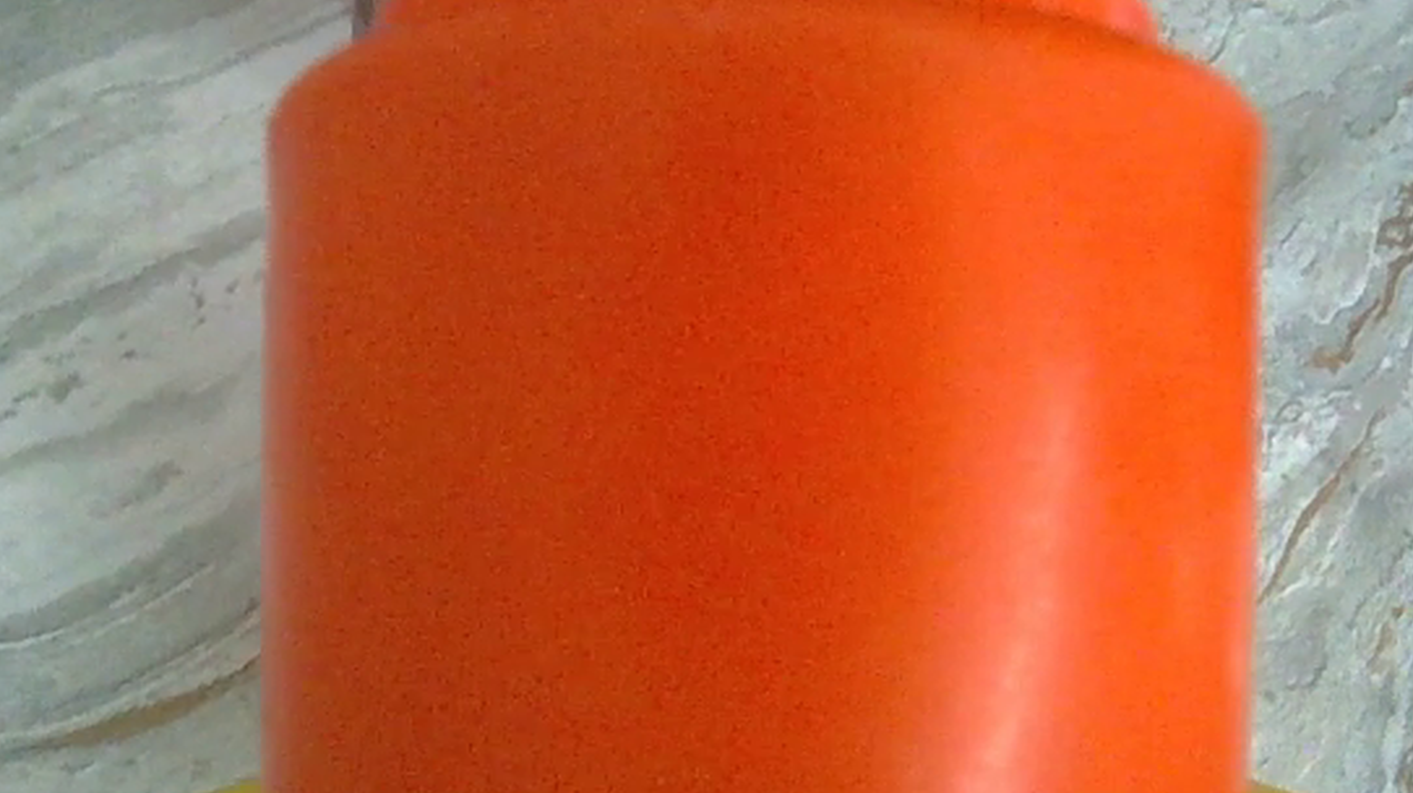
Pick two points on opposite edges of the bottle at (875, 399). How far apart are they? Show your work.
Real size ≈ 5.5 cm
Edge pixels: (267, 399), (1255, 399)
Size in the image = 1255 - 267 = 988 px
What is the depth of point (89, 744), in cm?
10.3
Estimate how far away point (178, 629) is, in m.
0.106
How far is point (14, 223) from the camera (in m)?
0.098
